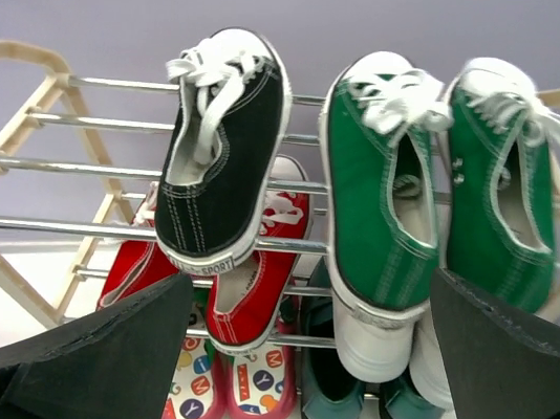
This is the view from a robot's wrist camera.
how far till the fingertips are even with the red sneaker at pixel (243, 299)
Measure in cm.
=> approximately 10.1 cm
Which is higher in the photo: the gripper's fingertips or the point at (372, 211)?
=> the point at (372, 211)
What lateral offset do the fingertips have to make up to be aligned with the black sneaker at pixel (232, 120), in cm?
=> 5.4 cm left
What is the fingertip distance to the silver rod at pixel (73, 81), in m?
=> approximately 0.364 m
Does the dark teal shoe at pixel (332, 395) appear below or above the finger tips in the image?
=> below
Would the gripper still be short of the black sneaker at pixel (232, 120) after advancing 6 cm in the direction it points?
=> yes
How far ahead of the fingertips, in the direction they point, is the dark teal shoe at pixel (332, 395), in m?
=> approximately 0.061 m
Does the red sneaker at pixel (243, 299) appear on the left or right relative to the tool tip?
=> left
